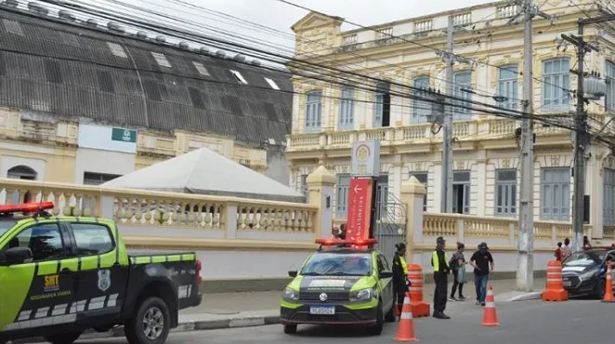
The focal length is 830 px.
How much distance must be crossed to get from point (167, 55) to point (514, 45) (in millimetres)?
21548

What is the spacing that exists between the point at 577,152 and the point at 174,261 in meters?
18.8

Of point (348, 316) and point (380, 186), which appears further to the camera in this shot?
point (380, 186)

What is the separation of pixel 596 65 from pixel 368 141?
16.5m

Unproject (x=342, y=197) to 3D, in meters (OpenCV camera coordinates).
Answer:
(1.75, 1.28, 41.61)

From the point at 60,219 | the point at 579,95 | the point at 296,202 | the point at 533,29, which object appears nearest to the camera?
the point at 60,219

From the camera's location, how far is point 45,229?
400 inches

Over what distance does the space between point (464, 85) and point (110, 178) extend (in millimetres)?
17308

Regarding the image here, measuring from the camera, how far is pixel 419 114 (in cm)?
3949

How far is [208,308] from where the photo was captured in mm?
16934

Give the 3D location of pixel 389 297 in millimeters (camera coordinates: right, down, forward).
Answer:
(1510, 2310, 15257)

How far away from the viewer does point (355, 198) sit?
2222 centimetres

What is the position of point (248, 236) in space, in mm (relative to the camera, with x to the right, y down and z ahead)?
(-1444, 1581, 20427)

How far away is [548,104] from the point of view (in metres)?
35.5

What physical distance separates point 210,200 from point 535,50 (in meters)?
21.1

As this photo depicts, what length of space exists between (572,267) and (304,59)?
71.9 ft

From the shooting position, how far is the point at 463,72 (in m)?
38.7

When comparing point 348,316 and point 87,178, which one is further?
point 87,178

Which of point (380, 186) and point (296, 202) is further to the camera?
point (380, 186)

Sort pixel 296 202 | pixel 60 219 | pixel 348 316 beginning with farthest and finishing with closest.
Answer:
pixel 296 202 > pixel 348 316 > pixel 60 219

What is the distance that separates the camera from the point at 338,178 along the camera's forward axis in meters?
42.4

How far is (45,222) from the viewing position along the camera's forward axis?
10.2 metres

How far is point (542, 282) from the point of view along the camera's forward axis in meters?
29.0
